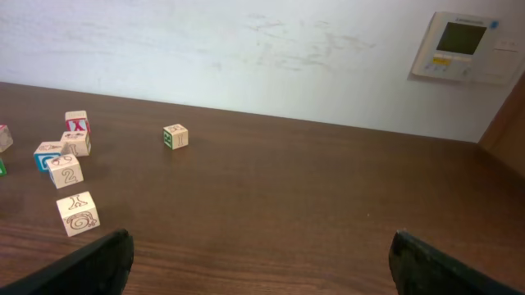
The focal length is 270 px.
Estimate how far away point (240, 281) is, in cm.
25.9
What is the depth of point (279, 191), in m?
0.391
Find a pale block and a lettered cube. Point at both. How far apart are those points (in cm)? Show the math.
Pale block: pixel (75, 138), depth: about 38.5 cm
Lettered cube: pixel (77, 209), depth: about 27.3 cm
Offset in the image plane: about 11.1 cm
Depth offset = 38.5 - 27.3 = 11.2 cm
Total distance = sqrt(offset in the image plane^2 + depth offset^2) = sqrt(11.1^2 + 11.2^2) = 15.8 cm
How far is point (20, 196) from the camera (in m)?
0.315
